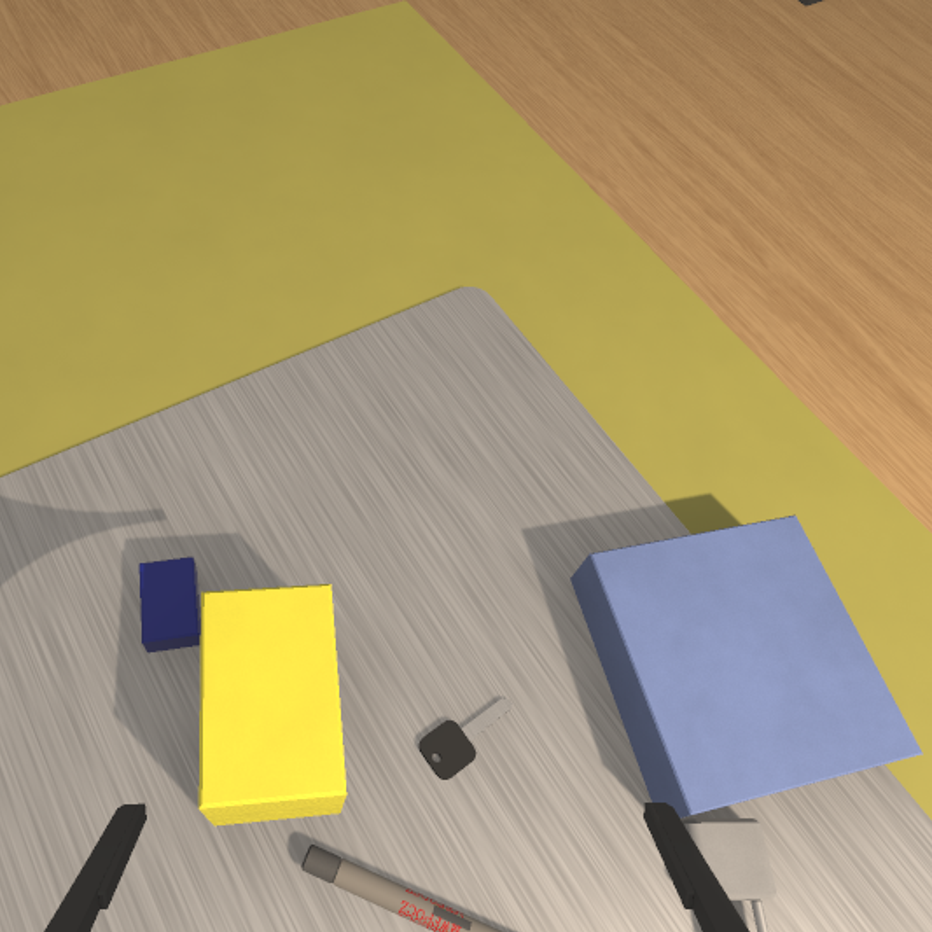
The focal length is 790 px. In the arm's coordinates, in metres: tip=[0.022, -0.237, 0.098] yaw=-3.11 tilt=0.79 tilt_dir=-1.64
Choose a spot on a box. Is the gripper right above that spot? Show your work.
Box: at (737, 665)
Going straight down, the gripper lands at: (350, 862)
Offset right in the picture ~ 0.173 m
Offset up in the picture ~ 0.080 m
Picture right, in the arm's axes = (cos(yaw), sin(yaw)) = (cos(-3.11), sin(-3.11)) = (-1.000, -0.032)
Picture up, in the arm's axes = (-sin(yaw), cos(yaw)) = (0.032, -1.000)
Move = offset right * picture right + offset up * picture up = 0.173 * (-1.000, -0.032) + 0.080 * (0.032, -1.000) = (-0.170, -0.086) m
Goal = tip + move = (0.022, -0.237) + (-0.170, -0.086) = (-0.148, -0.323) m
Length of the move = sqrt((-0.170)**2 + (-0.086)**2) = 0.191 m
Lined up (within 0.02 m)? 0.191 >= 0.02, so no
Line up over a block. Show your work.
Block: at (270, 705)
Going straight down, the gripper lands at: (350, 862)
Offset right in the picture ~ -0.035 m
Offset up in the picture ~ 0.051 m
Picture right, in the arm's axes = (cos(yaw), sin(yaw)) = (cos(-3.11), sin(-3.11)) = (-1.000, -0.032)
Picture up, in the arm's axes = (-sin(yaw), cos(yaw)) = (0.032, -1.000)
Move = offset right * picture right + offset up * picture up = -0.035 * (-1.000, -0.032) + 0.051 * (0.032, -1.000) = (0.037, -0.050) m
Goal = tip + move = (0.022, -0.237) + (0.037, -0.050) = (0.059, -0.287) m
Length of the move = sqrt(0.037**2 + (-0.050)**2) = 0.062 m
Lined up to begin with (within 0.02 m)? 0.062 >= 0.02, so no
